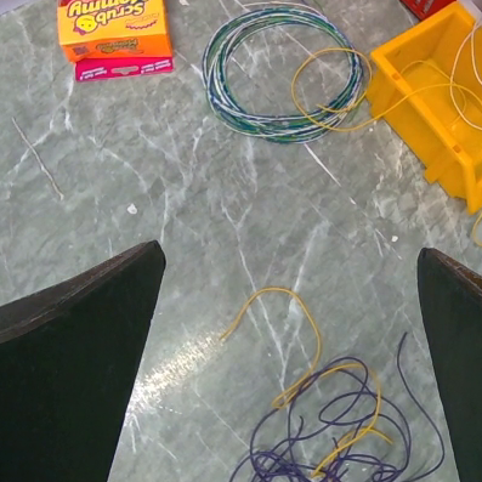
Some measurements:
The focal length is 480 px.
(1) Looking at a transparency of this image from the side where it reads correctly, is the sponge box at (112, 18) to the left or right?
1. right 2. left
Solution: 2. left
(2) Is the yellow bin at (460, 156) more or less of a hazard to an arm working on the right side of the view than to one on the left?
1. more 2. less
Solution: 1. more
